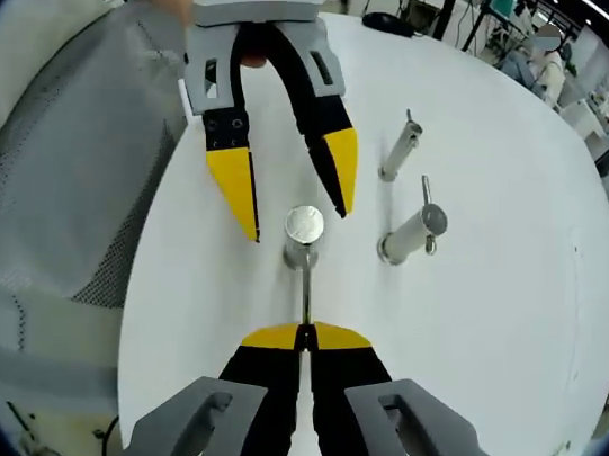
Please tell me whether point [195, 136] or point [404, 292] is farther from the camera.
point [195, 136]
From the viewpoint of this shot, is point [197, 64] under 18 centimetres away? Yes or no?
yes
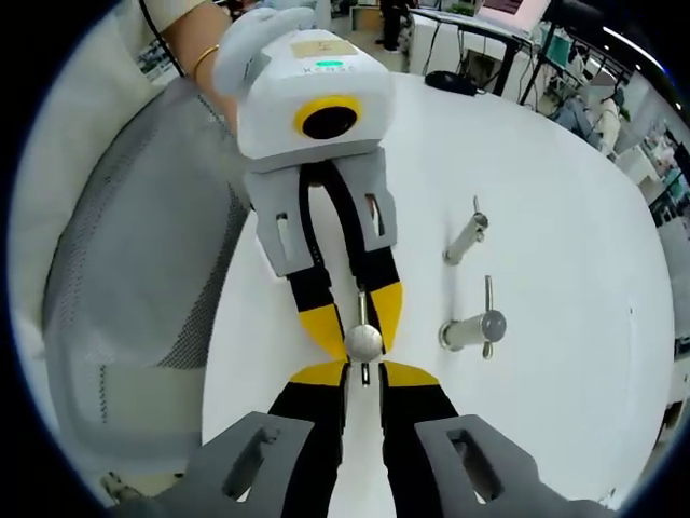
Please tell me whether point [390, 137] or point [463, 300] is farther from the camera.
point [390, 137]
From the viewpoint of this shot, is point [170, 207] under 40 centimetres away? Yes or no?
yes
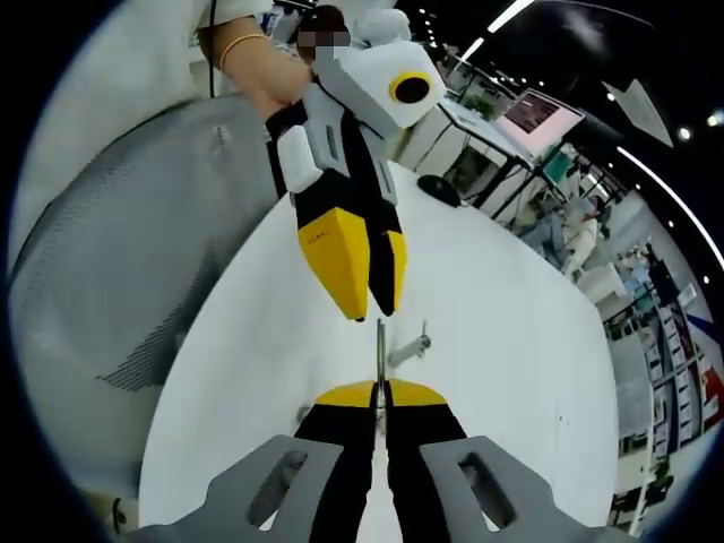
Please tell me whether point [527, 104] or point [234, 370] is farther from the camera.
point [527, 104]
From the viewpoint of this shot, is point [270, 230] under 70 centimetres away? Yes or no?
yes
